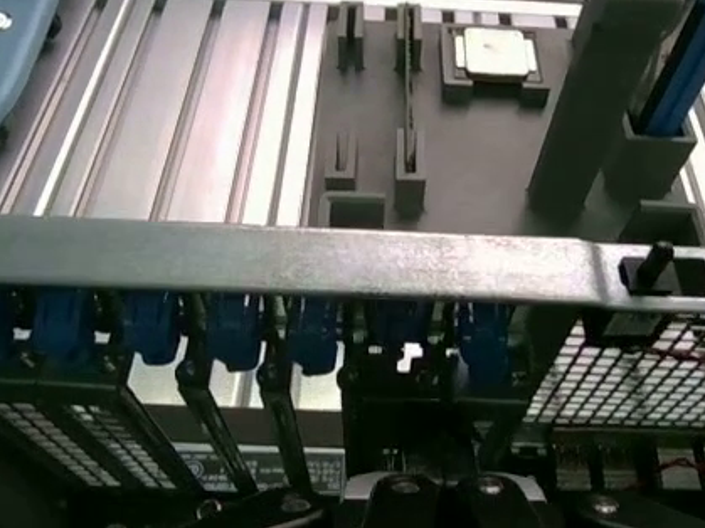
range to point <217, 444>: 0.209 meters
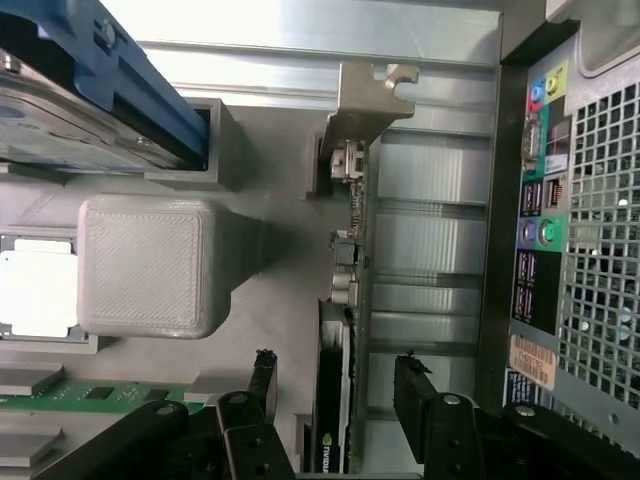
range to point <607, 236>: 0.145 meters
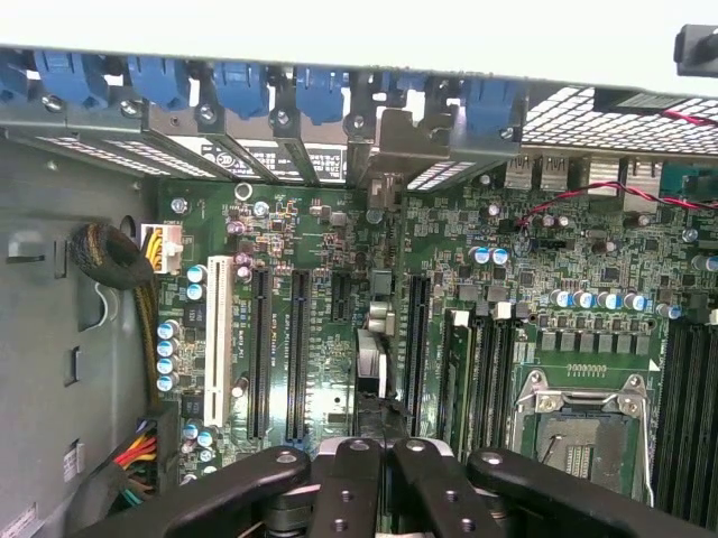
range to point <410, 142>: 0.119 meters
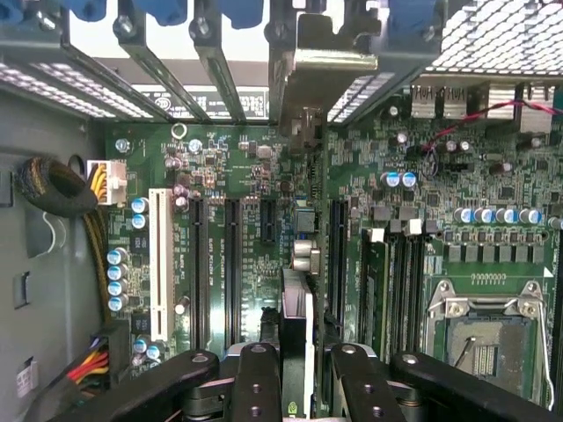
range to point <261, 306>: 0.208 meters
